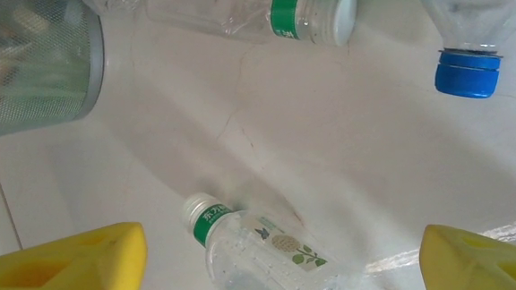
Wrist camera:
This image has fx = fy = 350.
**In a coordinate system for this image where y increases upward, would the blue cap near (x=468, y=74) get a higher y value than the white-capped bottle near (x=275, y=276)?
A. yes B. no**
A

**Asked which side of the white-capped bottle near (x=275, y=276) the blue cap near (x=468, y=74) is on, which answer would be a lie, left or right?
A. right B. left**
B

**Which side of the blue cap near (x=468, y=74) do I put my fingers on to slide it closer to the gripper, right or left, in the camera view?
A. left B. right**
B

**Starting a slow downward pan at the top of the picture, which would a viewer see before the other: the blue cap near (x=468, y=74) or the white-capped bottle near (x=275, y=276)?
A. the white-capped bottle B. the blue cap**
B

